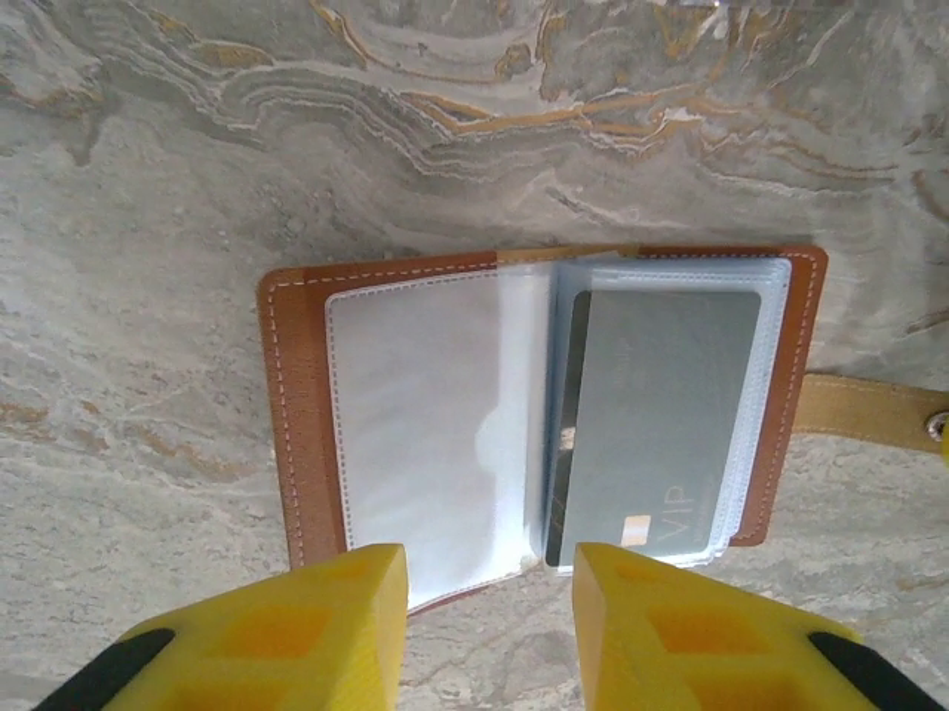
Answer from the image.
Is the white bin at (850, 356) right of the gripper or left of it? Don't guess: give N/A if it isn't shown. N/A
Does the photo show a sleeved grey card? Yes or no? Yes
